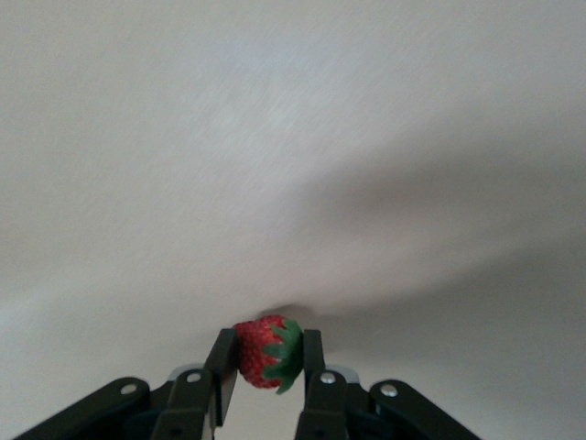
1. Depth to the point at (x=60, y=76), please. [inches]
That's 7 in.
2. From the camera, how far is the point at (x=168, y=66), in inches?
Close to 7 in.
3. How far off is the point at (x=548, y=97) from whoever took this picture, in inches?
6 in from the camera.
